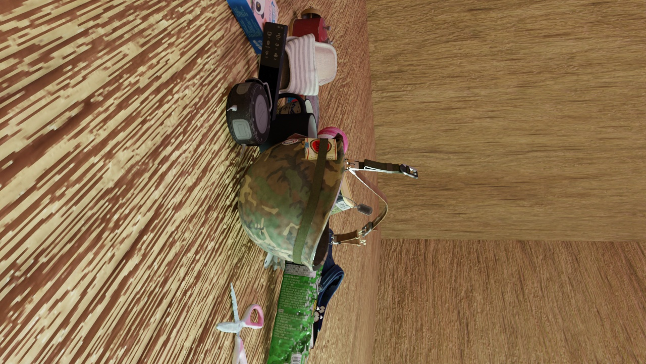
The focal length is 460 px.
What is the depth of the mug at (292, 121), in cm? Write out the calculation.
Edge pixels: (259, 147), (317, 130)
Actual size ≈ 10.5 cm
Size in the image = √((317 - 259)² + (147 - 130)²) = 60 px
Distance = focal length × actual size / size in the image = 460 × 10.5 / 60 = 80.5 cm
